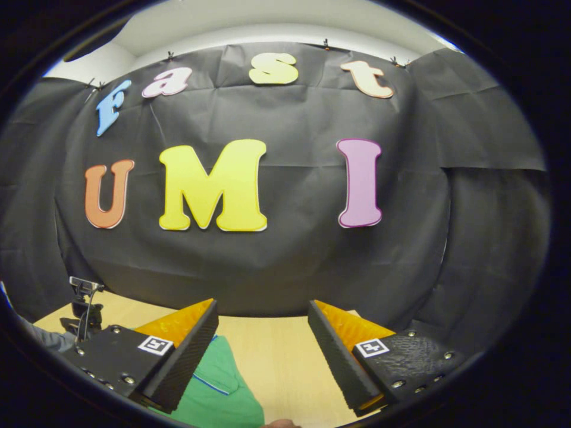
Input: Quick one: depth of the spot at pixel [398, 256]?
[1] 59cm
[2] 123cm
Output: 1
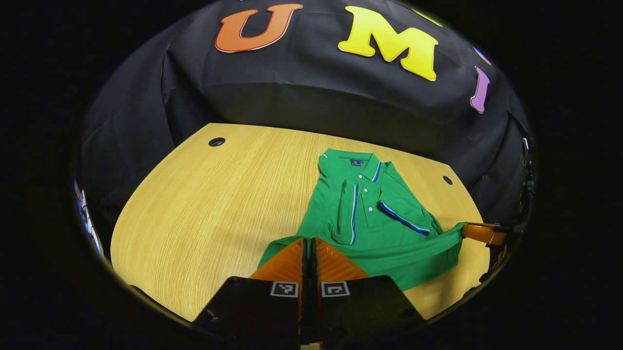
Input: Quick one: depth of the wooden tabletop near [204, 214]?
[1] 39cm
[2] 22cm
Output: 2
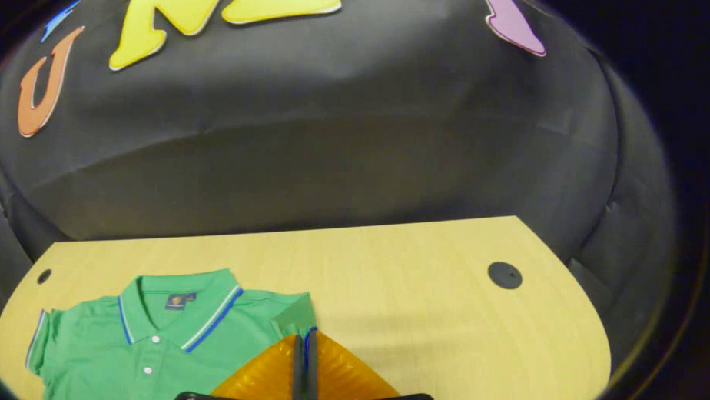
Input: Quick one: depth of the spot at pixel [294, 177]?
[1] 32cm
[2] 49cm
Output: 1
